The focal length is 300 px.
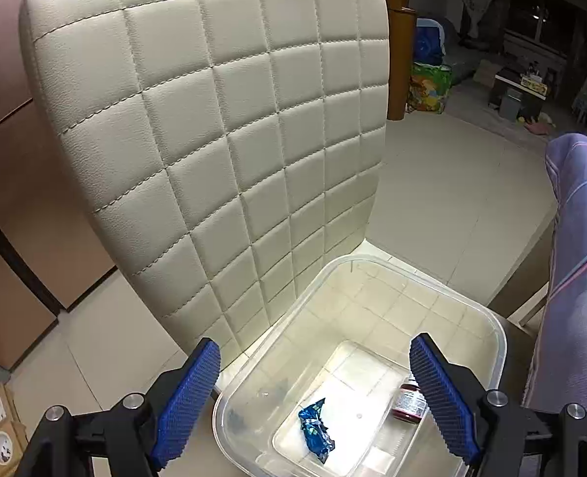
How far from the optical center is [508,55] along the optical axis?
3824 mm

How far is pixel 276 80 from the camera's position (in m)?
0.26

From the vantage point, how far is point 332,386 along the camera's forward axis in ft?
1.29

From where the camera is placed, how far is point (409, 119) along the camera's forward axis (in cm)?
209.0

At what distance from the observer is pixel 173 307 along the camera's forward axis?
267mm

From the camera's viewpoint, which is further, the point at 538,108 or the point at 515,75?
the point at 515,75

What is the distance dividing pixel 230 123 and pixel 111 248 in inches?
5.55

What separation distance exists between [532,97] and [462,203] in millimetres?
2090

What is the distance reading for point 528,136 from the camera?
2.11 m

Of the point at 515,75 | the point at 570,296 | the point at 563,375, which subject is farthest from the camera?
the point at 515,75

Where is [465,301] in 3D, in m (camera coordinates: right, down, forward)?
(0.189, 0.067, 0.291)

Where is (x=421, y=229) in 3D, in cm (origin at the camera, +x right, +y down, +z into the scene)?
(56.8, -4.5, 126.2)

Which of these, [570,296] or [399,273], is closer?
[570,296]

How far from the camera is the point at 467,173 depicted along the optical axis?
1.58 metres

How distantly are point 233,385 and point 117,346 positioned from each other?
0.92 m

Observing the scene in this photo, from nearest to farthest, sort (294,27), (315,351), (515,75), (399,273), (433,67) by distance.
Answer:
(294,27) → (399,273) → (315,351) → (433,67) → (515,75)

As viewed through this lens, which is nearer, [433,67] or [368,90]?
[368,90]

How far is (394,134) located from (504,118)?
1.58 meters

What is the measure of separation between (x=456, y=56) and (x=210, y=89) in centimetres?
411.1

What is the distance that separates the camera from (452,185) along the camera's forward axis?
148.9 centimetres

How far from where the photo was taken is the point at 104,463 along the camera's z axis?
0.59m

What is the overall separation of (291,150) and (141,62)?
0.603ft

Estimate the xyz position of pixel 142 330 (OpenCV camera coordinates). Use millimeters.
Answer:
(-550, 319, 958)
